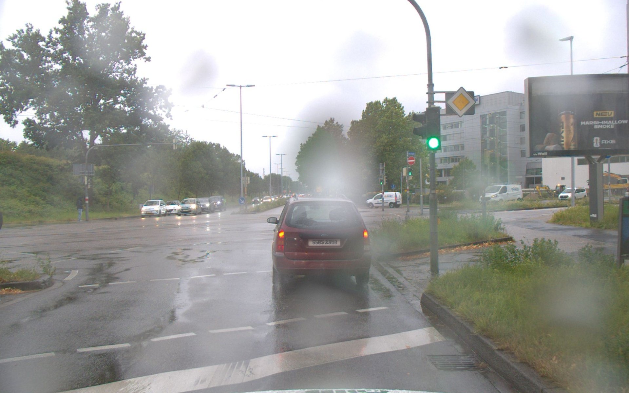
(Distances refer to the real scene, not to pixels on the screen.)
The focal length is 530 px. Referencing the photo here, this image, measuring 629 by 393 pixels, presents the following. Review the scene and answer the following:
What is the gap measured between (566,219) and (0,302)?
19333 millimetres

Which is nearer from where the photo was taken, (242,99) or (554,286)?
(554,286)

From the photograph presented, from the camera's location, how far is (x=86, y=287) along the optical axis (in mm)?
8963

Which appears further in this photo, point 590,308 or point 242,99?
point 242,99

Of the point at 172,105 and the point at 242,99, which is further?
the point at 172,105

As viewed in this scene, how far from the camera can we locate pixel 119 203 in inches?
2699

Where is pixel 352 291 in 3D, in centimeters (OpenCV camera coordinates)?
(52, 146, 821)

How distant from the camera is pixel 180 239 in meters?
18.5

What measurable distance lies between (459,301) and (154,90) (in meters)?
56.8

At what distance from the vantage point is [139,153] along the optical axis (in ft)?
177

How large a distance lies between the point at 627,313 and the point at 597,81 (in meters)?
17.0

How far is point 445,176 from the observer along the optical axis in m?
10.5

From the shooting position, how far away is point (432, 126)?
1044cm

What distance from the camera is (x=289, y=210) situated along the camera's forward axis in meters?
8.15

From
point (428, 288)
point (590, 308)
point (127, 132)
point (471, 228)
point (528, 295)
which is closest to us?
point (590, 308)

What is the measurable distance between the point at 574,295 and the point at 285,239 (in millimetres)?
4057

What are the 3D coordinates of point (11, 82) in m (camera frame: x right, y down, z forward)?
(-30.45, -10.44, 52.33)

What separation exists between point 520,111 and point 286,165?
488 centimetres

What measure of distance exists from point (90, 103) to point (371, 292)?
190 ft

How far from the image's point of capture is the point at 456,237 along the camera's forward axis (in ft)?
46.2

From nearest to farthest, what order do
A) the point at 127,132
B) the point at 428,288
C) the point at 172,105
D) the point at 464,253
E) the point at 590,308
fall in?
1. the point at 590,308
2. the point at 428,288
3. the point at 464,253
4. the point at 127,132
5. the point at 172,105

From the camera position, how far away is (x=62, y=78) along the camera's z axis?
182ft

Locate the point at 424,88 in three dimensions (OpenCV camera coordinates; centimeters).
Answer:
(208, -198, 1047)
